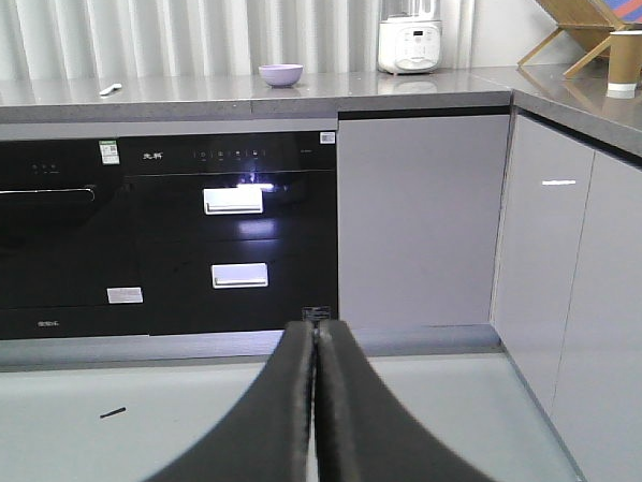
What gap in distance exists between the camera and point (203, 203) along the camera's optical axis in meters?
1.467

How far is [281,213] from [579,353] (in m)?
0.804

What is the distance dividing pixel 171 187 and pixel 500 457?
107.8 centimetres

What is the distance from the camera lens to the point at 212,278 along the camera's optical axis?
156.8 cm

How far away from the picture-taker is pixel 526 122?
1.321 meters

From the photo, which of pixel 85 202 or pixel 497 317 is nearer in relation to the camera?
pixel 85 202

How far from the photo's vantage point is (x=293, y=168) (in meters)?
1.435

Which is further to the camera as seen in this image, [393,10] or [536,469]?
[393,10]

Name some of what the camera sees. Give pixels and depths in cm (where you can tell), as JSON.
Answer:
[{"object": "spoon", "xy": [110, 90]}, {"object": "cup", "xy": [629, 59], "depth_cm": 121.8}, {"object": "wooden rack", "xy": [575, 23], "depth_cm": 168.9}, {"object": "bowl", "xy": [282, 74], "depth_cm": 156.6}]

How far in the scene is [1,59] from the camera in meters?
1.869

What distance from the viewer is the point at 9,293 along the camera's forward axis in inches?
60.81

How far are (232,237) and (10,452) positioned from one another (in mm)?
787

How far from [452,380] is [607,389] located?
0.624 m

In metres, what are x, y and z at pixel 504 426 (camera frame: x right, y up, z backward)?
(0.470, -0.477, -1.396)

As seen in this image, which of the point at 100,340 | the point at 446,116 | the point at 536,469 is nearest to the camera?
the point at 536,469

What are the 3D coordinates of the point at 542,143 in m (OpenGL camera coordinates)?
(0.510, 0.225, -1.232)

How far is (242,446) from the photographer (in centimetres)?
7.3

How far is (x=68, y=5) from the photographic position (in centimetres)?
182.4
